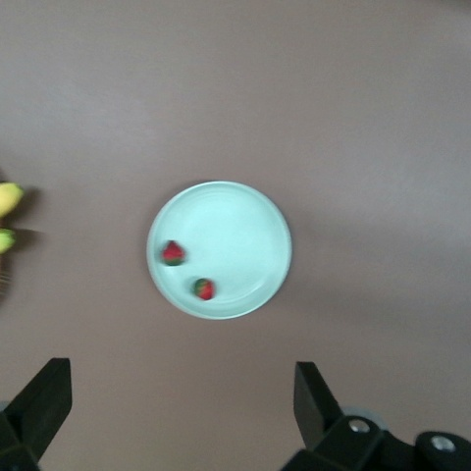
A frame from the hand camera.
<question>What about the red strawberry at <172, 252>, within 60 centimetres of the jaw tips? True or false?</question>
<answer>true</answer>
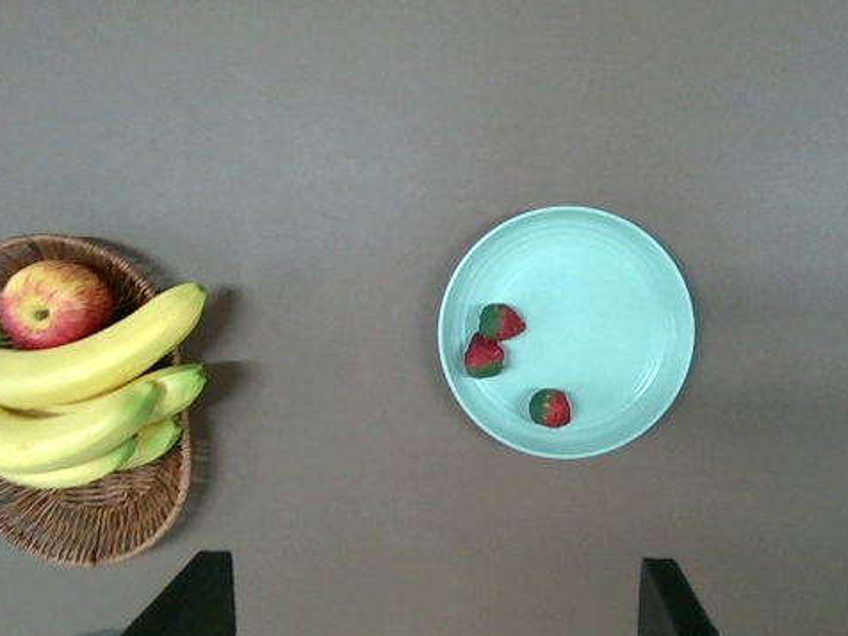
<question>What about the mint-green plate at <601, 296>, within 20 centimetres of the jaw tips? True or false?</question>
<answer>false</answer>
